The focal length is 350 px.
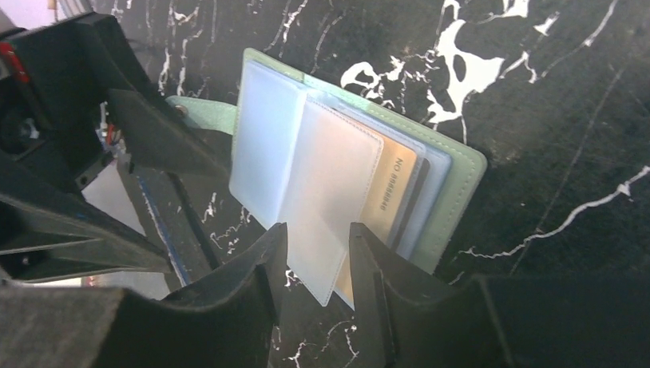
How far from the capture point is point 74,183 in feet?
0.673

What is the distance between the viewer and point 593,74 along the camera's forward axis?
10.2cm

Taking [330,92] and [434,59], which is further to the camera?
[330,92]

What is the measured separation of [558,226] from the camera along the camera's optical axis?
115 mm

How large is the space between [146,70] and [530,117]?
0.357 meters

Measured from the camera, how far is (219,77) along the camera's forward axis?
250 mm

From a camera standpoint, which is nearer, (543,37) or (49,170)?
(543,37)

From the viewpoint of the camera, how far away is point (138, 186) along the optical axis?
17.04 inches

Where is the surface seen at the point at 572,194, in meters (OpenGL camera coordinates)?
(0.079, -0.003, -0.111)

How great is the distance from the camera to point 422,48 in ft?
0.452

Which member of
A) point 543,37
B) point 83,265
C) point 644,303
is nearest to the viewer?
point 644,303

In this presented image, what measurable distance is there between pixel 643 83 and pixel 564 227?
47 millimetres

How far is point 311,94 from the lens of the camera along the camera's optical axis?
174mm

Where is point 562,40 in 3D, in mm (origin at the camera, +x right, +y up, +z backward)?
(73, 44, -106)

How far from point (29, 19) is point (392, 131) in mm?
746

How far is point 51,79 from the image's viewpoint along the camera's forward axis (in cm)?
18.5

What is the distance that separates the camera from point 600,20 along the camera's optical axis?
99 mm

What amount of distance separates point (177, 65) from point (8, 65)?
0.140 m

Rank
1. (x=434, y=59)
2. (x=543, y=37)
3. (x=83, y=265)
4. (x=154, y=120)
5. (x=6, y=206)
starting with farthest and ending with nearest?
1. (x=154, y=120)
2. (x=83, y=265)
3. (x=6, y=206)
4. (x=434, y=59)
5. (x=543, y=37)

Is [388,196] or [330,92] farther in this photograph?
[330,92]

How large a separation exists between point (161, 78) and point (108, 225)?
0.209 metres

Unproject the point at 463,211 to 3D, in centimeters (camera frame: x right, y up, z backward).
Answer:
(5.4, -1.1, -13.6)

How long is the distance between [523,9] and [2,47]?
0.226 meters
